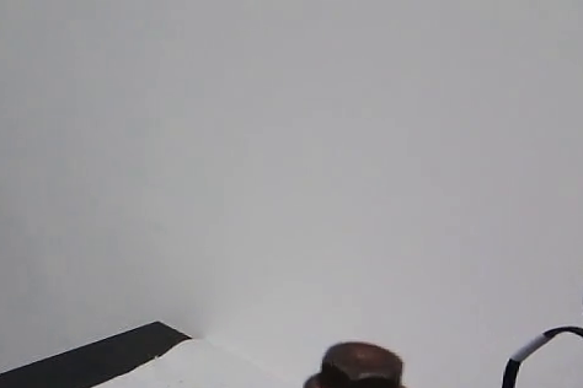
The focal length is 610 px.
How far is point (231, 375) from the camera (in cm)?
78.1
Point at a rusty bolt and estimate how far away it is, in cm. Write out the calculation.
Pixel: (360, 373)
Endpoints: (322, 366), (400, 385)
Size in the image = √((400 - 322)² + (385 - 366)²) = 80 px
Actual size ≈ 1.4 cm
Depth = focal length × actual size / size in the image = 610 × 1.4 / 80 = 10.7 cm
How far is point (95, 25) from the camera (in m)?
0.791
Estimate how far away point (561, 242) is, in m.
0.577
